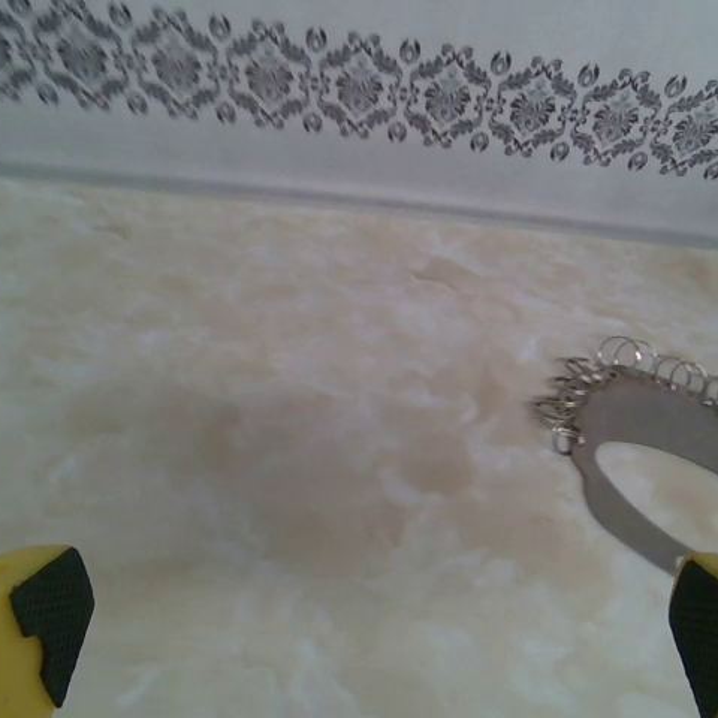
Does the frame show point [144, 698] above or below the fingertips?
Below
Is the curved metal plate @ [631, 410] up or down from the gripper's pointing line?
Down
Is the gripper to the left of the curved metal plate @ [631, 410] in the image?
Yes
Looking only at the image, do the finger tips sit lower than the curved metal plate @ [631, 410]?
Yes
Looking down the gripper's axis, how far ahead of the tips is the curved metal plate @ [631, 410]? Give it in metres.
Roughly 0.220 m
